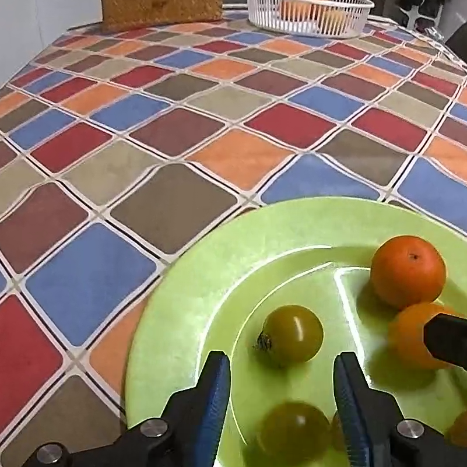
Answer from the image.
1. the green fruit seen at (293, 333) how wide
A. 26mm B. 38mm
A
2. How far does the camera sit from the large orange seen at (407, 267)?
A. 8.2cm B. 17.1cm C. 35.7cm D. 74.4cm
B
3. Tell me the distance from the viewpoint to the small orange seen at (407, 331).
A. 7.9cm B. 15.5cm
B
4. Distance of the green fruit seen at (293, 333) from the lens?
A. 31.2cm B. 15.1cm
B
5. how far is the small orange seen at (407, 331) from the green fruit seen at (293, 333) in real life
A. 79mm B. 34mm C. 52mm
C
